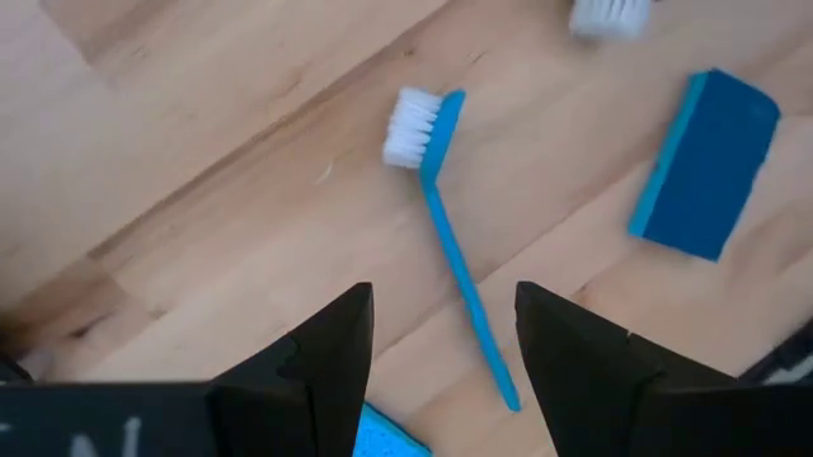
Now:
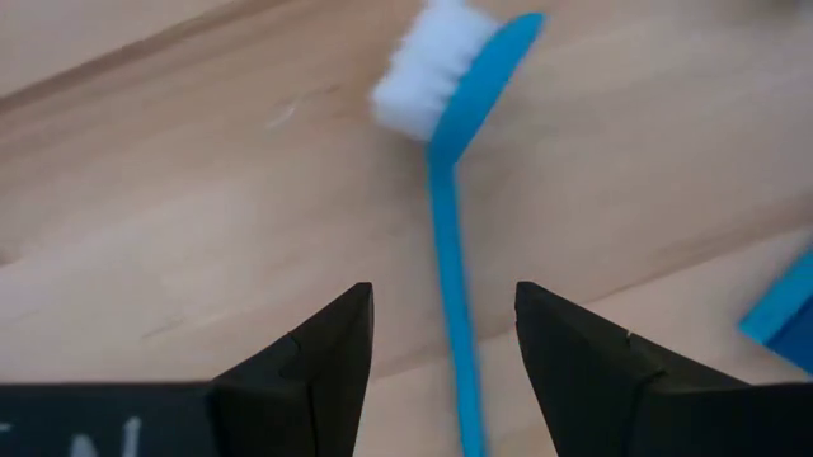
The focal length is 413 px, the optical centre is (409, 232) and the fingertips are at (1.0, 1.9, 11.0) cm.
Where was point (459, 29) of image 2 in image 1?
[421, 107]
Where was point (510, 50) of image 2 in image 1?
[452, 111]
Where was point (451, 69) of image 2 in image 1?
[422, 128]
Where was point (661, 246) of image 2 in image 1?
[566, 196]
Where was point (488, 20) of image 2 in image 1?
[436, 98]
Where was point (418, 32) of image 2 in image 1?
[399, 113]
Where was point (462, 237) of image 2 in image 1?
[450, 219]
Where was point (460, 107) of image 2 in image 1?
[432, 146]
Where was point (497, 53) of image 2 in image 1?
[445, 114]
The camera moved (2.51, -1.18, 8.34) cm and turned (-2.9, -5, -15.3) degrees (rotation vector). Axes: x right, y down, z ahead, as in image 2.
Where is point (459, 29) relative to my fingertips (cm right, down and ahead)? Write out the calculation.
Same point in image 1: (421, 107)
Lens distortion: small
With the camera's turn undone = (421, 107) rotated by (2.9, 5, 15.3) degrees = (494, 95)
Parallax in y = 95 − 29 = 66 px
Pixels from centre = 95 − 232 = -137 px
Depth = (focal length × move down − pixels from centre × move ahead) / parallax = (413 × (-1.18) − (-137) × 8.34) / 66 = (-487.34 − (-1142.58)) / 66 = 655.24 / 66 = 9.9 cm
Right of the camera = (x − centre x) × depth / focal length = (459 − 409) × 9.9 / 413 = 1.2 cm
Down from the camera = (y − centre y) × depth / focal length = (29 − 232) × 9.9 / 413 = -4.9 cm
Offset = (right, down, depth) − fingertips = (1.2, -4.9, 9.9) − (1.0, 1.9, 11.0) = (0.2, -6.8, -1.1) cm
Is that point where the fingertips would close? no
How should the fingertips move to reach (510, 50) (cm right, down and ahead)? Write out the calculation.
Same point in image 1: (452, 111)
Lens distortion: small
With the camera's turn undone = (452, 111) rotated by (2.9, 5, 15.3) degrees = (524, 107)
Parallax in y = 107 − 50 = 57 px
Pixels from centre = 107 − 232 = -125 px
Depth = (focal length × move down − pixels from centre × move ahead) / parallax = (413 × (-1.18) − (-125) × 8.34) / 57 = (-487.34 − (-1042.5)) / 57 = 555.16 / 57 = 9.7 cm
Right of the camera = (x − centre x) × depth / focal length = (510 − 409) × 9.7 / 413 = 2.4 cm
Down from the camera = (y − centre y) × depth / focal length = (50 − 232) × 9.7 / 413 = -4.3 cm
Offset = (right, down, depth) − fingertips = (2.4, -4.3, 9.7) − (1.0, 1.9, 11.0) = (1.4, -6.2, -1.3) cm
Is that point where the fingertips would close? no
